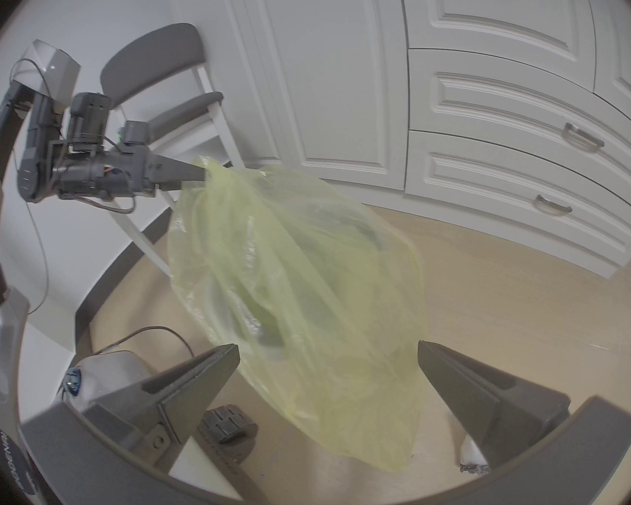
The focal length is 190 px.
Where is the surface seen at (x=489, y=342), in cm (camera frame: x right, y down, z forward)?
(34.8, 18.3, 28.1)

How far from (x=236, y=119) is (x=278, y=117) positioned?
0.719 feet

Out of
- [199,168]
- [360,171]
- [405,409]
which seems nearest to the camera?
[199,168]

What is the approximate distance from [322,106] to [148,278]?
0.90m

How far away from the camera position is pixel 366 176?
549mm

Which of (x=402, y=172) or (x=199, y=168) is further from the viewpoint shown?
(x=402, y=172)

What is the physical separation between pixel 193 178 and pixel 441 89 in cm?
46.9

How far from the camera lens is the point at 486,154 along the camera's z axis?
30.7cm

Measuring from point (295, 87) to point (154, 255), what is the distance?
61.3cm

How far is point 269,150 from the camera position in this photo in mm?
671

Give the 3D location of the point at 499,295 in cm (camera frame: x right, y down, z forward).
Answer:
(42.6, 10.1, 33.1)

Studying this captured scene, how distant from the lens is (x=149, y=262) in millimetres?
724

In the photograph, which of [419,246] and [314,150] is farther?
[314,150]

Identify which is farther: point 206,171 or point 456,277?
point 456,277

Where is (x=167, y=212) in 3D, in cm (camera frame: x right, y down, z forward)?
(-75.4, -19.9, 82.9)

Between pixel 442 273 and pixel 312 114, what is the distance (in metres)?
0.55

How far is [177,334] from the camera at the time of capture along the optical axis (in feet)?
1.48

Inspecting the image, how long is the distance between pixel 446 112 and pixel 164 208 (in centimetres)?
115.2

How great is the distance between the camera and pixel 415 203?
525 mm

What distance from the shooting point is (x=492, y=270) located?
373 mm

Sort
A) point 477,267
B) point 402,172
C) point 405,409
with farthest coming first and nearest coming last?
point 402,172 > point 477,267 > point 405,409

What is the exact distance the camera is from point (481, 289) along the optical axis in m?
0.36

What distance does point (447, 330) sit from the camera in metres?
0.33
